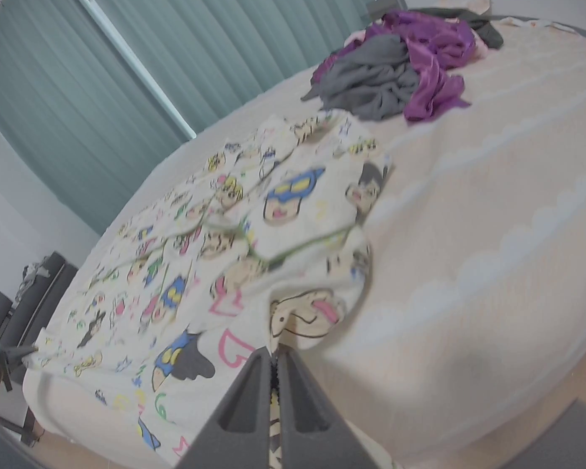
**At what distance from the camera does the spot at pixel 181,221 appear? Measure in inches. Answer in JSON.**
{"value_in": 10.8}

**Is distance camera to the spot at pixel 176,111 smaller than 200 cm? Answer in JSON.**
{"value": true}

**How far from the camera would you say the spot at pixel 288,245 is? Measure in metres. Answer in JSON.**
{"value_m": 0.131}

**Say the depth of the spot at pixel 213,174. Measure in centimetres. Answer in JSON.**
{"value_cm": 35.8}

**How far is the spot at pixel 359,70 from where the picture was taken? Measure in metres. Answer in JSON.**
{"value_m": 0.226}

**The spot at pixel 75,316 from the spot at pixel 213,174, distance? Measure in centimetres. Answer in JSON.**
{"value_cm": 37.8}

